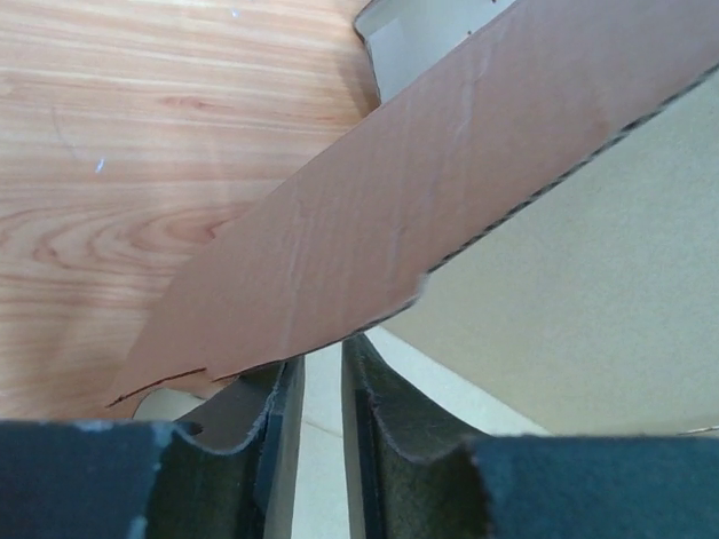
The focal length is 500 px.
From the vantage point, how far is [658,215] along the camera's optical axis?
174mm

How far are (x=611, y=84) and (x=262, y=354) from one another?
0.083 m

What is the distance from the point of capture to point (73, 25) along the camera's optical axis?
22.0cm

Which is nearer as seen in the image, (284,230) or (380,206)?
(380,206)

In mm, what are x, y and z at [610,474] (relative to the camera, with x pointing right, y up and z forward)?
(16, -13, 33)

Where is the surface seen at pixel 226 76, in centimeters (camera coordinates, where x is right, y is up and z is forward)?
(-7.3, 10.5, 26.4)

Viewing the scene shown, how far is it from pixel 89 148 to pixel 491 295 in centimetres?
19.0

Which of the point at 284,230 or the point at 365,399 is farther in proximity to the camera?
the point at 284,230

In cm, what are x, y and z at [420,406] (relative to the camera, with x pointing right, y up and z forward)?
(1.1, -2.4, 8.8)

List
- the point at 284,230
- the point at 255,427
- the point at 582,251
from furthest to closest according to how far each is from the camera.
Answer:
the point at 582,251, the point at 284,230, the point at 255,427

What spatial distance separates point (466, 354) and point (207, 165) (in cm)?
16.5

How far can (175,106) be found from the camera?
0.242 m

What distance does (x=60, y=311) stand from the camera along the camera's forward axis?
0.190 meters

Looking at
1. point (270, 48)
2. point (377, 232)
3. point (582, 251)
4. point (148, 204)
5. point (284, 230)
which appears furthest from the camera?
point (270, 48)

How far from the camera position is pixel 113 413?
194mm

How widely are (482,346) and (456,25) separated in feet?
0.912

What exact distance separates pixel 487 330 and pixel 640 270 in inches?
2.82

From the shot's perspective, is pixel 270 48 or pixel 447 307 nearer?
pixel 447 307

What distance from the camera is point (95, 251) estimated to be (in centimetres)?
20.4

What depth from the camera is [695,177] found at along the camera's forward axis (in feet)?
0.528

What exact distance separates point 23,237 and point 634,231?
0.760 ft

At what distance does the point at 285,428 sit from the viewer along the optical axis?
8.4cm

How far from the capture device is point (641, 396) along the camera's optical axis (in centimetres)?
26.7
